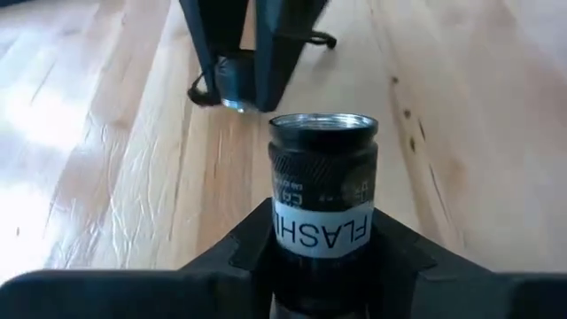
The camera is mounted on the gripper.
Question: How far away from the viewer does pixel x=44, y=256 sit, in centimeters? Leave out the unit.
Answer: 16.1

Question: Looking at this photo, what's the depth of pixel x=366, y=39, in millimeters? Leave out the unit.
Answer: 199

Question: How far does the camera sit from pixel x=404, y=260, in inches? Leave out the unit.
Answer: 2.5

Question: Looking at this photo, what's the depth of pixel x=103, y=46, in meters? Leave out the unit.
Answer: 0.261

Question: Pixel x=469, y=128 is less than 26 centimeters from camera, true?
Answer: Yes

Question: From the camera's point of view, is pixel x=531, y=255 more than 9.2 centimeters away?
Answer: Yes

